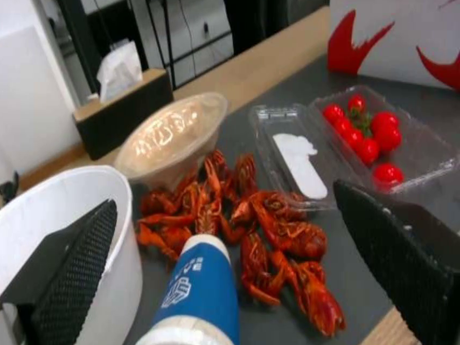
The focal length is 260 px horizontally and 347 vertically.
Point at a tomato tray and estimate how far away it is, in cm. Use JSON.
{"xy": [423, 155], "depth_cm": 34.7}
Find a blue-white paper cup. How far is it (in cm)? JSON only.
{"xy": [195, 330], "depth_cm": 18.0}
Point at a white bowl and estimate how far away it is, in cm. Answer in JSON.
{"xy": [173, 140], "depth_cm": 48.5}
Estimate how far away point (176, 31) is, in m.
2.651
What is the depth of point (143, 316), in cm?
29.9
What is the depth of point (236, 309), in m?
0.224
